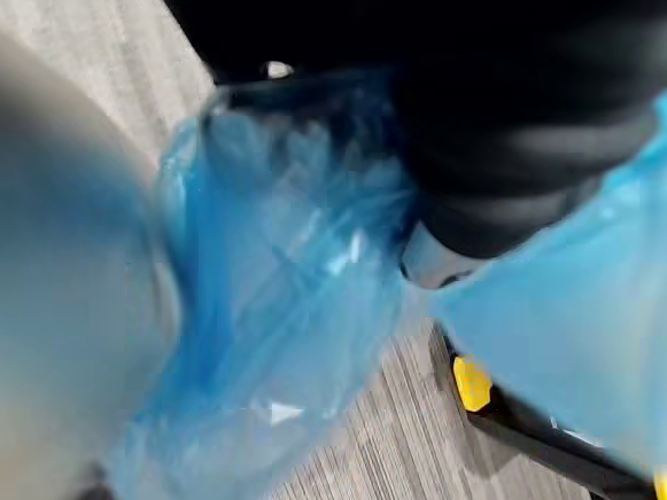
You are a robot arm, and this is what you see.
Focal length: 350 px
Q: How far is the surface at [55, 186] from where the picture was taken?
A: 0.184 m
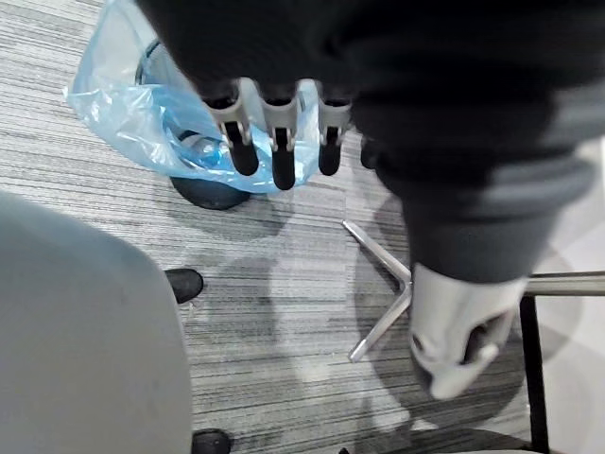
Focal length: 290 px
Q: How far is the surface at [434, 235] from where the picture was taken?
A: 0.056 m
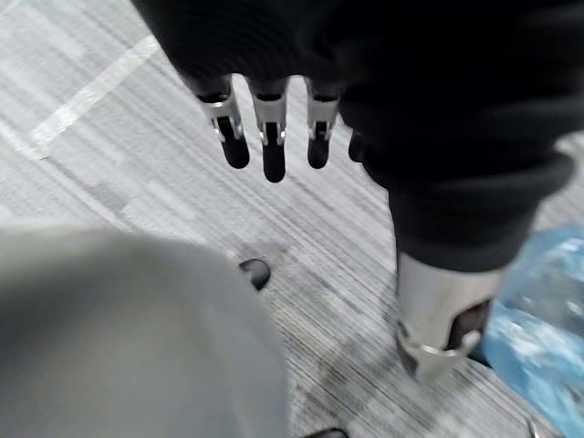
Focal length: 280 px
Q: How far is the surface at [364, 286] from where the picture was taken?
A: 0.546 m
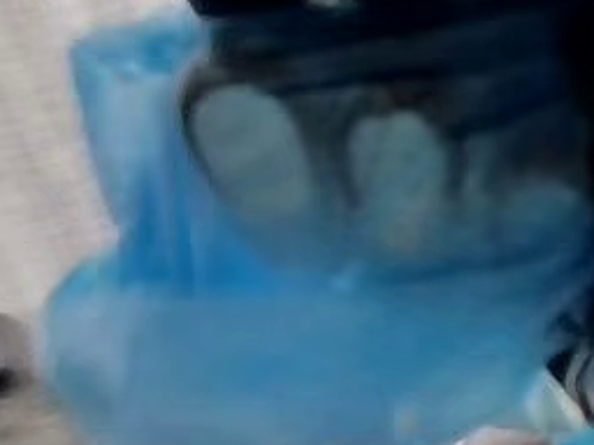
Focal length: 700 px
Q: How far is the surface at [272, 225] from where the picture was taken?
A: 0.097 m
